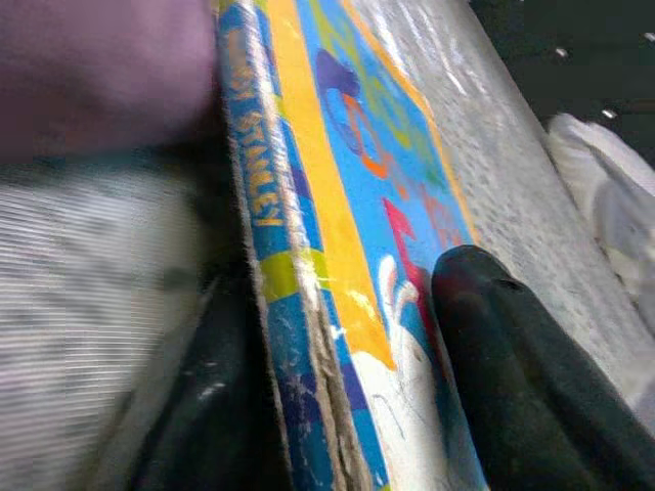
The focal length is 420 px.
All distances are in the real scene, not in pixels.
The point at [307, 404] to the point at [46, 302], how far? 48 mm
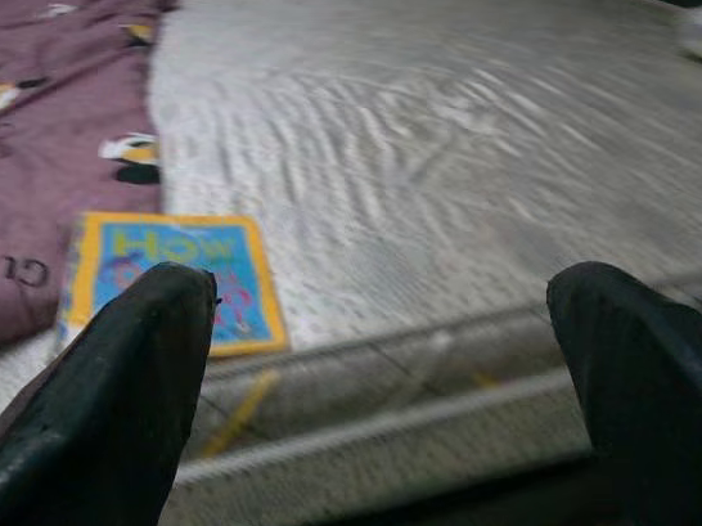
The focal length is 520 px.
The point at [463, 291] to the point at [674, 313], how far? 394 mm
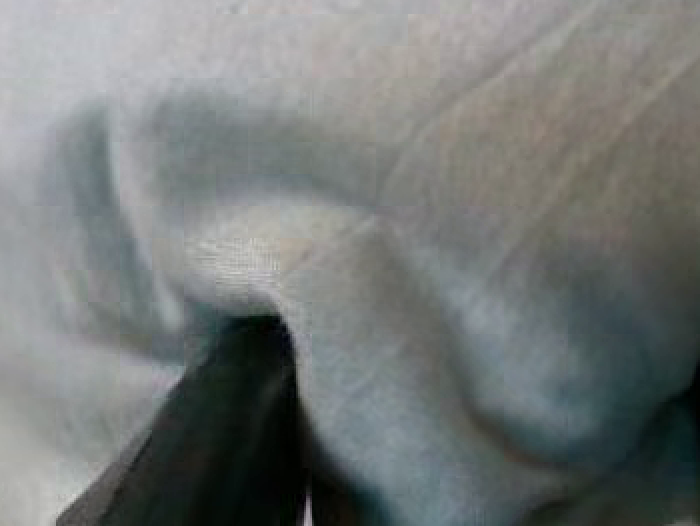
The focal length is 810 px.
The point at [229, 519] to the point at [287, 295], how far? 20 mm
